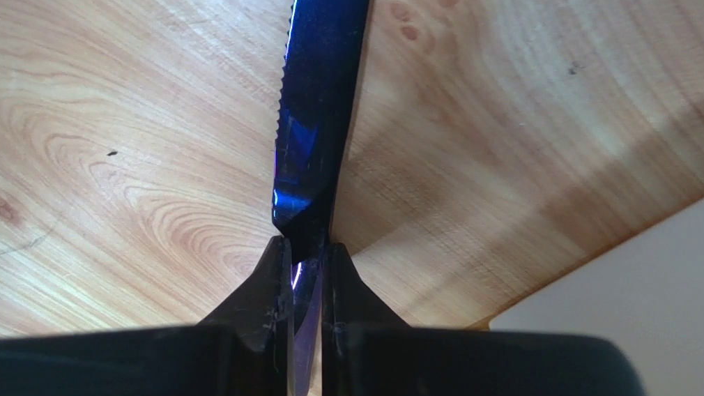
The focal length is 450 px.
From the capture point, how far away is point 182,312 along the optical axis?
0.187 metres

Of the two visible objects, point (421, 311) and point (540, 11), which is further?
point (421, 311)

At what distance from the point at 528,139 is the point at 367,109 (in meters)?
0.042

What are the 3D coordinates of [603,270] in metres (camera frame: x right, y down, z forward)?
(0.072, 0.021, 0.134)

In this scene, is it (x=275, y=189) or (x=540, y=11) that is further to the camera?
(x=275, y=189)

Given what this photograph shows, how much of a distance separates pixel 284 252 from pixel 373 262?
1.43 inches

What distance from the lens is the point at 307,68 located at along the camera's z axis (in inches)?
4.45

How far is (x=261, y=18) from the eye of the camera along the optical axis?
0.109 meters

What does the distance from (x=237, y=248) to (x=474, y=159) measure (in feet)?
0.283

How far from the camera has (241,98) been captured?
0.123 metres

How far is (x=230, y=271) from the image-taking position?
167 mm

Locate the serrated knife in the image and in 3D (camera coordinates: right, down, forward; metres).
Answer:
(322, 105), at (-0.008, -0.024, 0.118)

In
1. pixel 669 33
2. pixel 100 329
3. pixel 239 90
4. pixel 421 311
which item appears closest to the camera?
pixel 669 33

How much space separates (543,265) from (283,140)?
0.088 meters

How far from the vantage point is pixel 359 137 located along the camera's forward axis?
0.126 m

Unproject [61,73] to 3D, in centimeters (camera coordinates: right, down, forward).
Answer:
(-8.6, -3.7, 12.6)

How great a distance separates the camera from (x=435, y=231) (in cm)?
14.1

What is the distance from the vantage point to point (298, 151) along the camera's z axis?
125 millimetres
